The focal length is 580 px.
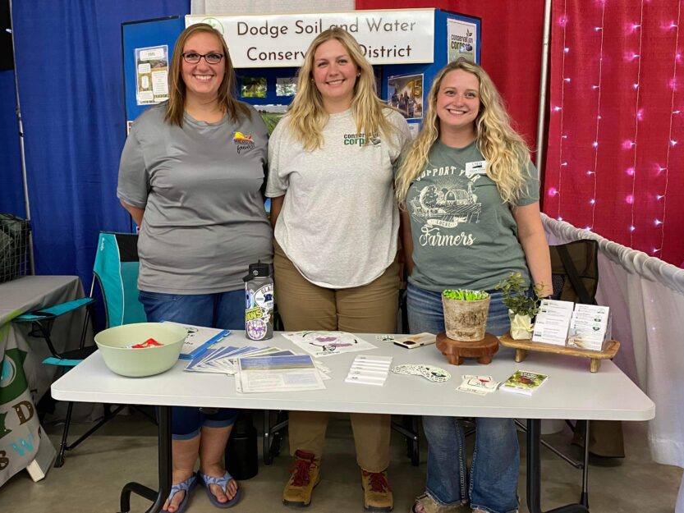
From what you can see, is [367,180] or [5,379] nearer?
[367,180]

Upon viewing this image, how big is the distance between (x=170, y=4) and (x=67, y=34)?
0.59m

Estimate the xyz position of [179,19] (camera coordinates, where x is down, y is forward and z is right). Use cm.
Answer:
(-116, 279, -80)

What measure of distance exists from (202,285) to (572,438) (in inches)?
67.8

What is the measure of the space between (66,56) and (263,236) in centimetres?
202

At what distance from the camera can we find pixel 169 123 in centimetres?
183

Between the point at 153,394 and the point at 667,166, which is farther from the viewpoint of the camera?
the point at 667,166

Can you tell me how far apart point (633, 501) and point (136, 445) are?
2010 mm

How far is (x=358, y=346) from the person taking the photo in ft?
5.26

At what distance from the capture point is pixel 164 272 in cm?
184

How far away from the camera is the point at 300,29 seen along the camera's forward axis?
277 centimetres

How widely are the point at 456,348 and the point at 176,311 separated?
905 millimetres

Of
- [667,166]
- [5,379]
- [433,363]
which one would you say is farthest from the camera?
[667,166]

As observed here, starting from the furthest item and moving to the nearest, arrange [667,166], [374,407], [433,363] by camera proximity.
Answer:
1. [667,166]
2. [433,363]
3. [374,407]

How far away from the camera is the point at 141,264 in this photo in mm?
1913

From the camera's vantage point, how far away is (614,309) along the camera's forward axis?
225 centimetres

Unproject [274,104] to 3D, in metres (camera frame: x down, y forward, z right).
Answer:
(-0.82, 3.12, -0.37)

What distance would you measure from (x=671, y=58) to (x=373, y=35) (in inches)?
65.5

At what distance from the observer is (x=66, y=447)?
2.41 meters

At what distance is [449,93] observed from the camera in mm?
1709

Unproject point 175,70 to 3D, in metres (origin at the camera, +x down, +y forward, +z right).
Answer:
(-0.59, 1.81, -0.53)

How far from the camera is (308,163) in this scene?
70.4 inches

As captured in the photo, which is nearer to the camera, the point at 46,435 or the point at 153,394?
the point at 153,394
